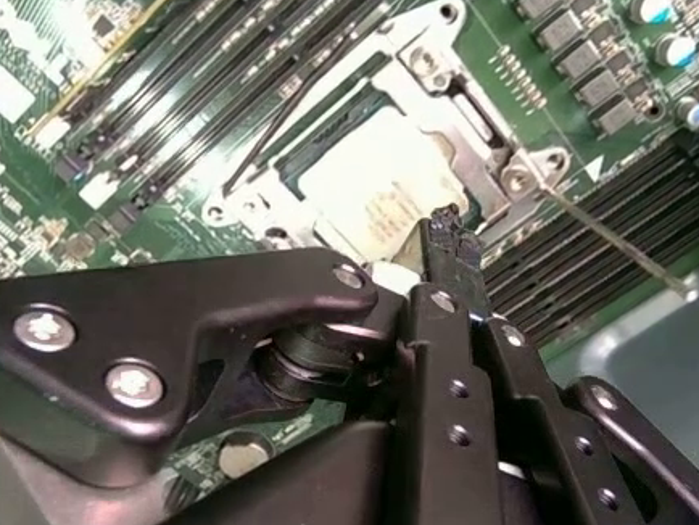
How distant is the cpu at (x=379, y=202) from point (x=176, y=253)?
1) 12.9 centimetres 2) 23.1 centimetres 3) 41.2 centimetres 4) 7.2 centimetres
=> 4
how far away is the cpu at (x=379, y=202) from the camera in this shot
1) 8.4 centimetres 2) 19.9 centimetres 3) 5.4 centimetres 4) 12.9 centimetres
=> 2
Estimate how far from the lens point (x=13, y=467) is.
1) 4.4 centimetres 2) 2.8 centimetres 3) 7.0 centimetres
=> 3
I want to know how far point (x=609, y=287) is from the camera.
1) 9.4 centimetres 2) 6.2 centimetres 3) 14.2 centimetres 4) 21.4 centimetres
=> 4
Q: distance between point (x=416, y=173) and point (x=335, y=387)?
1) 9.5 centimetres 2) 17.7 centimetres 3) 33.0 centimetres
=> 1
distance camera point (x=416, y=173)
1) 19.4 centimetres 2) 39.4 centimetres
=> 1
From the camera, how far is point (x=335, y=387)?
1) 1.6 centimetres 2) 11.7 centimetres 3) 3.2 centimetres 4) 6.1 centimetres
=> 2
